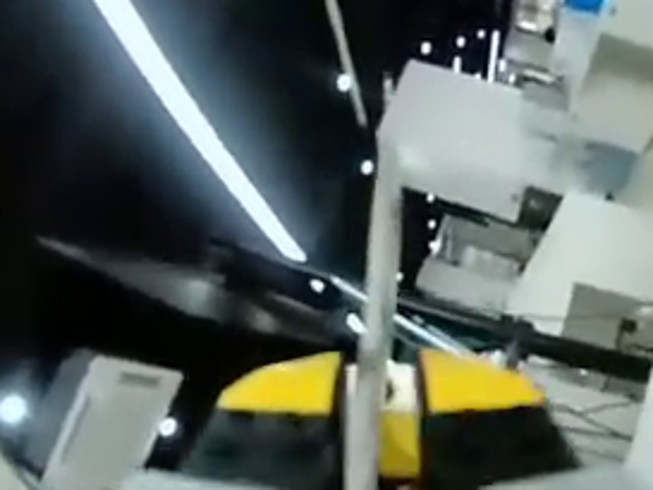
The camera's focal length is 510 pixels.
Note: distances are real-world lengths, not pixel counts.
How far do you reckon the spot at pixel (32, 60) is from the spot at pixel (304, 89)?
About 2.21 meters.
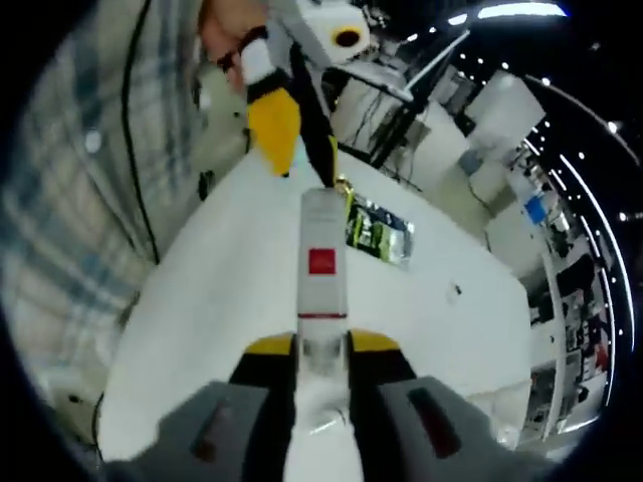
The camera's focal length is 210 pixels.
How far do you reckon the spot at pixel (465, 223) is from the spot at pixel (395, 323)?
About 2.47 meters.
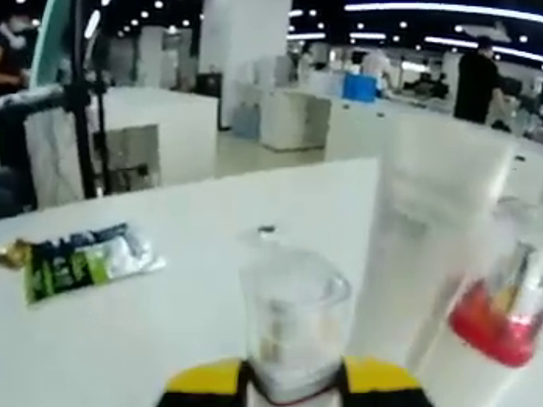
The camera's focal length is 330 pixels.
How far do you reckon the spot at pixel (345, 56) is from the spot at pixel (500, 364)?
About 5.94 meters.
